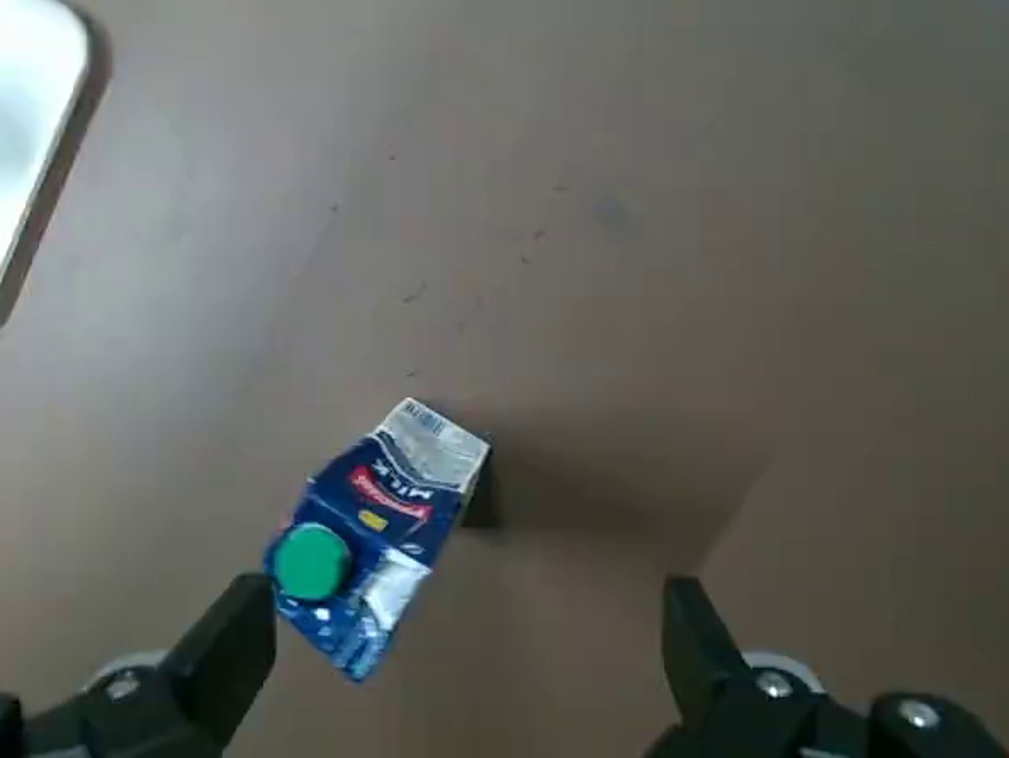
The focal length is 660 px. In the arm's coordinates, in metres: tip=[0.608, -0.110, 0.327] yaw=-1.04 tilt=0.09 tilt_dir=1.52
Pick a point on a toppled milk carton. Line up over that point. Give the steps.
Toppled milk carton: pixel (359, 546)
Going straight down, the gripper lands at: (535, 399)
Error right in the picture ≈ -0.072 m
Error up in the picture ≈ -0.042 m
Picture right, in the arm's axes = (cos(yaw), sin(yaw)) = (cos(-1.04), sin(-1.04)) = (0.506, -0.862)
Picture up, in the arm's axes = (-sin(yaw), cos(yaw)) = (0.862, 0.506)
Move = error right * picture right + error up * picture up = -0.072 * (0.506, -0.862) + (-0.042) * (0.862, 0.506) = (-0.073, 0.041) m
Goal = tip + move = (0.608, -0.110) + (-0.073, 0.041) = (0.535, -0.069) m
Distance to move = sqrt((-0.073)^2 + 0.041^2) = 0.084 m
Lined up to begin with (within 0.02 m)? 0.084 >= 0.02, so no
